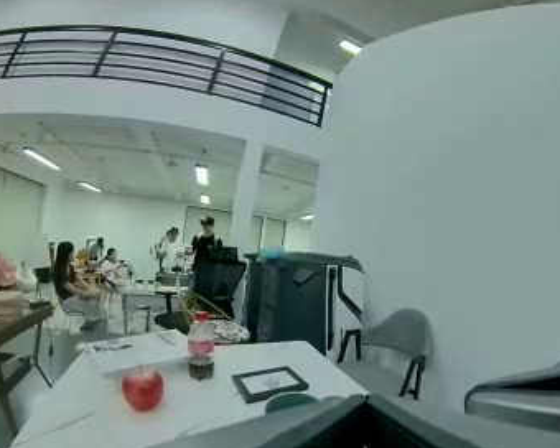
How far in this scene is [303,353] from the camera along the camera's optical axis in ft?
2.376

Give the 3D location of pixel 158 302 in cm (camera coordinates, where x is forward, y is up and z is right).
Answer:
(270.6, -80.5, -137.3)

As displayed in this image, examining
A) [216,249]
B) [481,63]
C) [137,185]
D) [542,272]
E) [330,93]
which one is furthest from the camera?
[137,185]

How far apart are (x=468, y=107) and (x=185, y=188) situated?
573.4cm

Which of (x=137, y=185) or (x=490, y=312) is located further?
(x=137, y=185)

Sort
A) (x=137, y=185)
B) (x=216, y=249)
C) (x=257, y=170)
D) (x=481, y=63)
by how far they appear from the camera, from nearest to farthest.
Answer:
1. (x=481, y=63)
2. (x=216, y=249)
3. (x=257, y=170)
4. (x=137, y=185)

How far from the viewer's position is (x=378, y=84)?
2.241m

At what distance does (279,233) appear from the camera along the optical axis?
21.852 ft

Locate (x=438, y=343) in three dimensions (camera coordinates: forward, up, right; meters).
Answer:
(1.061, -0.649, 0.848)

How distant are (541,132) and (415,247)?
96.3 cm

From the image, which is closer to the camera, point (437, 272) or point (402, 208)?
point (437, 272)

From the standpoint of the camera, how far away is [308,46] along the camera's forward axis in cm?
439.6

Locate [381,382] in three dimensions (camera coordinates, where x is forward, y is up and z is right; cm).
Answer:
(102.2, -81.1, 47.9)

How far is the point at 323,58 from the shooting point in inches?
181.58

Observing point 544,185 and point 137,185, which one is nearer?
point 544,185

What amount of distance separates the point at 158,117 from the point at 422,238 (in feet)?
9.943

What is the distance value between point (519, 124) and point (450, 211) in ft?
1.986

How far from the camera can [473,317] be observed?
0.905m

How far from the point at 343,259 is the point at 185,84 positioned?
2982mm

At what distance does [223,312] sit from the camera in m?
2.059

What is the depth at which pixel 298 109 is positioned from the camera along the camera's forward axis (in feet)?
11.303

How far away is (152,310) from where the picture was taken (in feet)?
9.543

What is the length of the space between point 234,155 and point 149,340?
3.619 m
